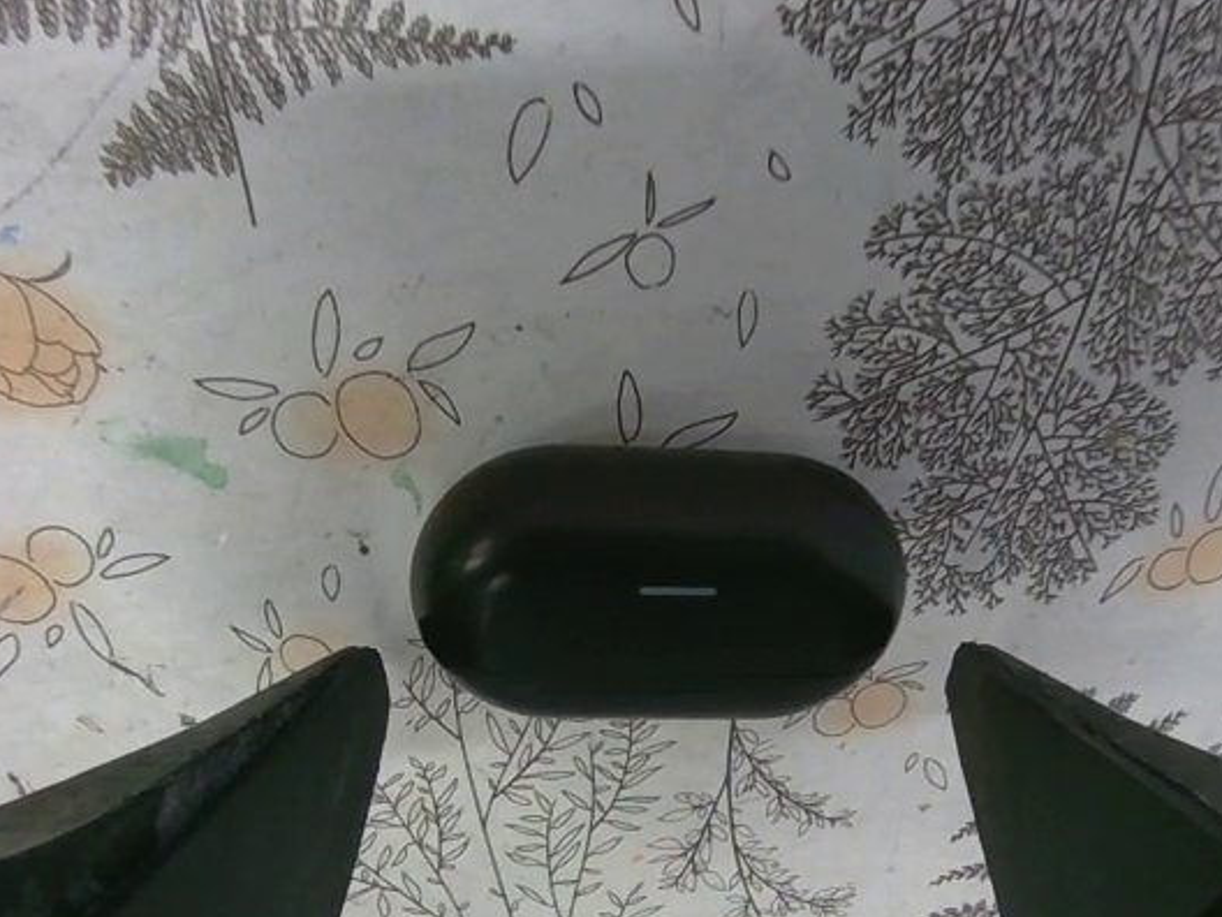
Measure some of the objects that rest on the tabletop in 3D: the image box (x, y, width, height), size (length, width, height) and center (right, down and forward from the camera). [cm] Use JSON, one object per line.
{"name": "black oval case", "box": [412, 447, 493, 271], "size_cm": [6.4, 3.4, 2.2], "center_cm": [0.7, 1.6, 13.8]}

